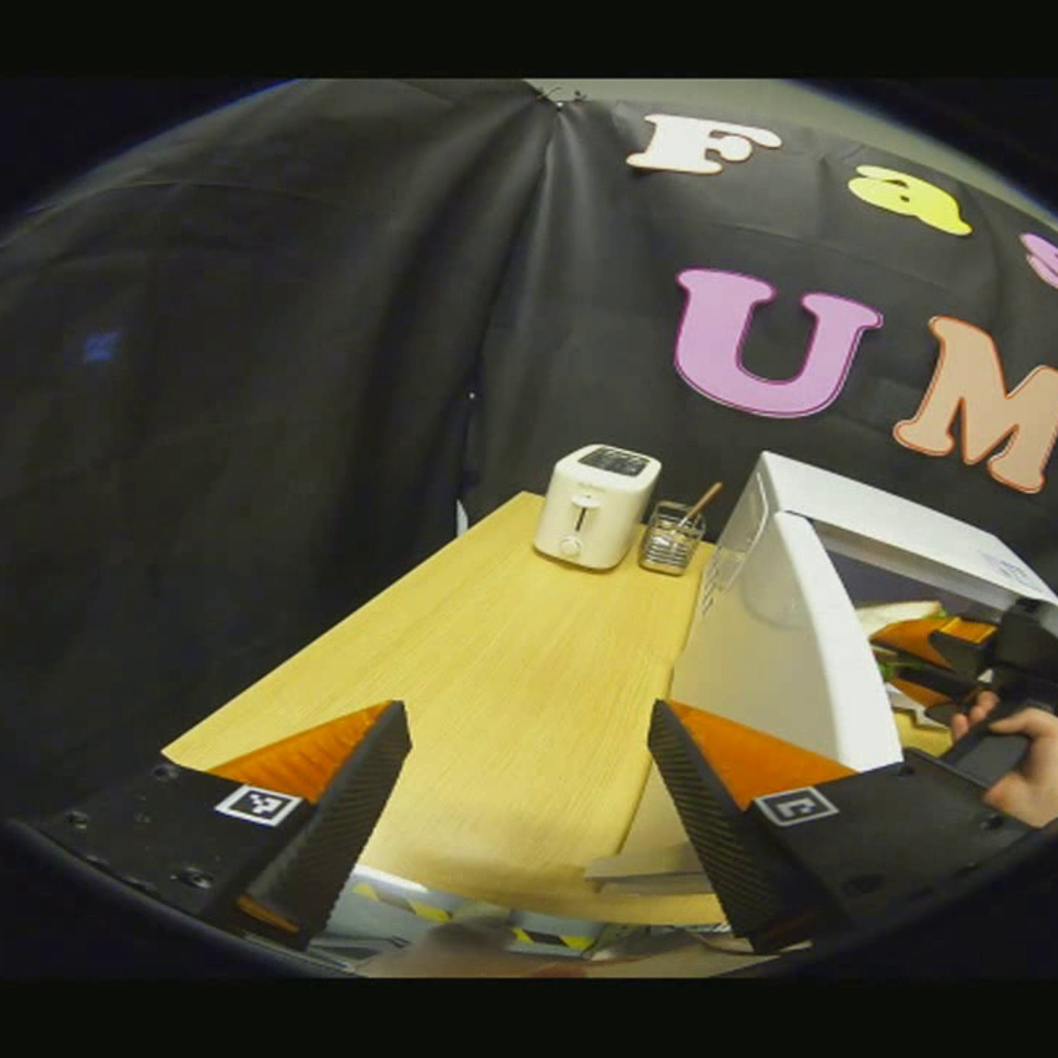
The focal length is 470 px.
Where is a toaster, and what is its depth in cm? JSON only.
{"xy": [601, 482], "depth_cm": 59.1}
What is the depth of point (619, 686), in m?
0.463
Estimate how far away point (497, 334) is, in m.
0.735
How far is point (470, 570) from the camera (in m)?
0.619
